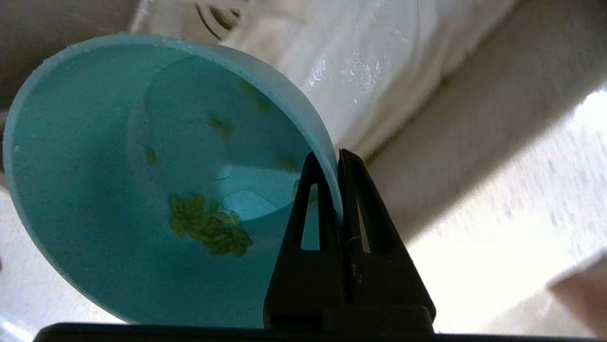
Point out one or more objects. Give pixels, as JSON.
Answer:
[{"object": "white cloth", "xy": [380, 62]}, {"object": "bowl", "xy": [157, 190]}]

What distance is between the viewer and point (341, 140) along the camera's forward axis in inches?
16.30
